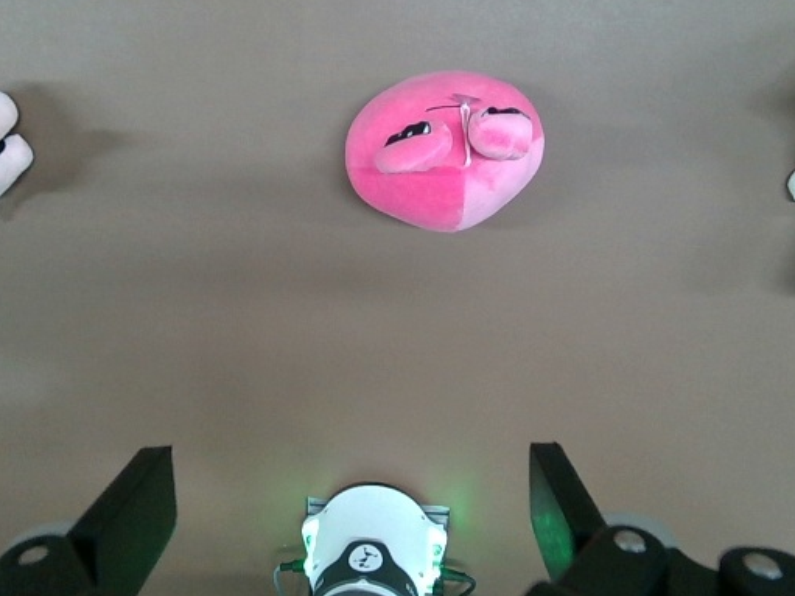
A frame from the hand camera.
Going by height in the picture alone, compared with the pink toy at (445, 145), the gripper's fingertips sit lower.
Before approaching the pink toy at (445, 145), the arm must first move 6 centimetres to the right and 9 centimetres up.
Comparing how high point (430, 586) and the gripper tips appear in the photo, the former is lower.
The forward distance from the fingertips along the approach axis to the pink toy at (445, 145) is 32 centimetres.
